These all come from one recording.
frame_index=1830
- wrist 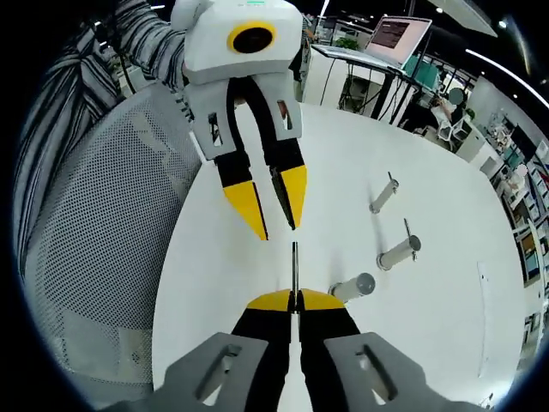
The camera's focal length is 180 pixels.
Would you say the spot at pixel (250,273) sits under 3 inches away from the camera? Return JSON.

{"value": false}

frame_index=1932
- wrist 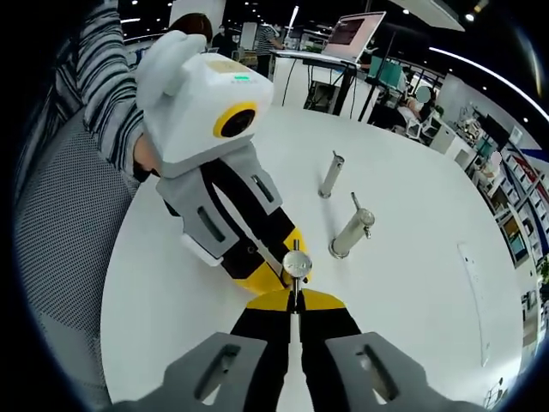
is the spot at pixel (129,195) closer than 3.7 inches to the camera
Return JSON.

{"value": false}

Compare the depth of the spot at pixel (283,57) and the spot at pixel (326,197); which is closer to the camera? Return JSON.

{"value": "spot at pixel (326,197)"}

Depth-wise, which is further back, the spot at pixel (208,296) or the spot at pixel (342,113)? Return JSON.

{"value": "spot at pixel (342,113)"}

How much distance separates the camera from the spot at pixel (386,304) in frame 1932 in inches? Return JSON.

{"value_in": 6.3}

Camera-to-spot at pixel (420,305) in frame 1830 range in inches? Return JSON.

{"value_in": 6.8}

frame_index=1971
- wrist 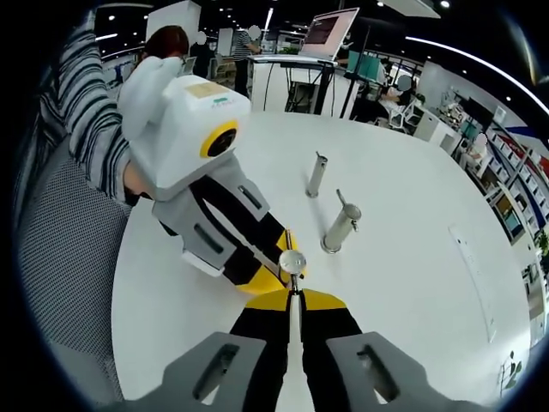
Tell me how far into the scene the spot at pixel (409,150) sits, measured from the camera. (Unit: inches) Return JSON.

{"value_in": 18.7}

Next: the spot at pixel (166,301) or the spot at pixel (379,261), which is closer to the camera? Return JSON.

{"value": "spot at pixel (166,301)"}

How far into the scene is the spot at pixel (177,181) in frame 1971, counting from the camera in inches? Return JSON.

{"value_in": 3.6}

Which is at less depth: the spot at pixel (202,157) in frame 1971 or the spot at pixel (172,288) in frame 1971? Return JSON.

{"value": "spot at pixel (202,157) in frame 1971"}

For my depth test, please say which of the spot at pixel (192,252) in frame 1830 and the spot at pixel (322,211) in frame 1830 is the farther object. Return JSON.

{"value": "spot at pixel (322,211) in frame 1830"}

